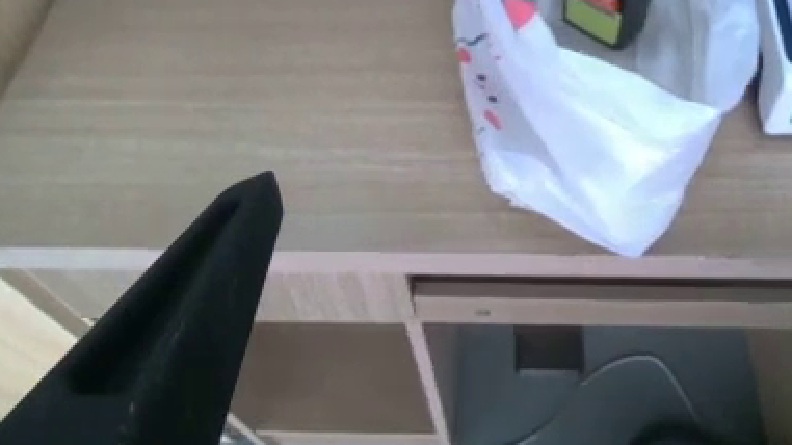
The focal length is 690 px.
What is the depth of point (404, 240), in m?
0.448
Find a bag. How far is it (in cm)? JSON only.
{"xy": [593, 117], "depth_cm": 37.4}
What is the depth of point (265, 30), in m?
0.557
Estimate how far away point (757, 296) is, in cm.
51.7
